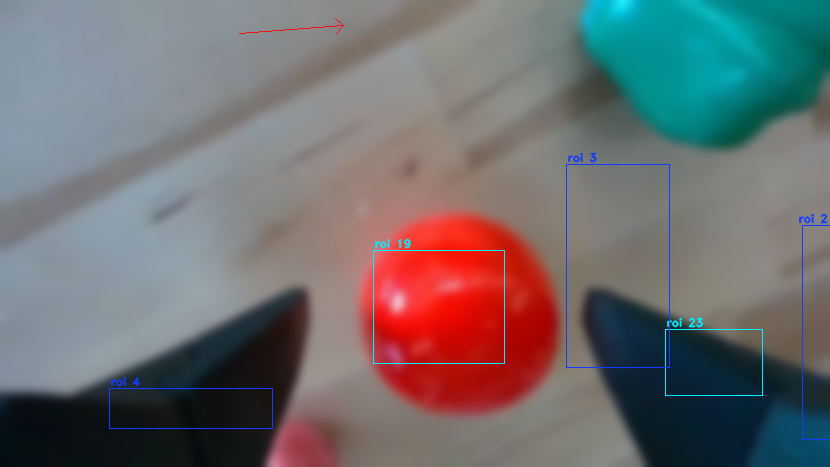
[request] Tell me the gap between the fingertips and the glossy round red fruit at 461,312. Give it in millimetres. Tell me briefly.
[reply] It measures 10 mm.
